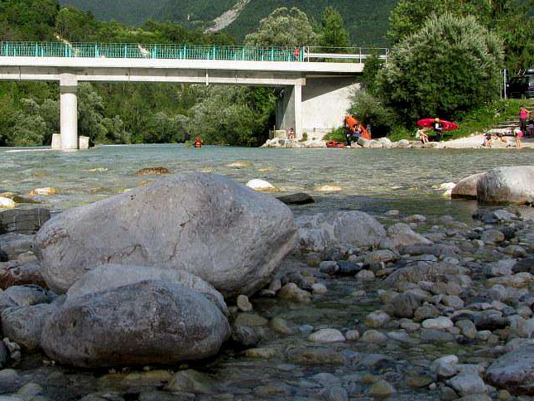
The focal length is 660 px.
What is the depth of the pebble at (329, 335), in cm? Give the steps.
Endpoints: (308, 338), (345, 338)
True size ≈ 28.4 cm
Size in pixels = 345 - 308 = 37 px
Depth = focal length × true size / size in pixels = 660 × 28.4 / 37 = 506.6 cm
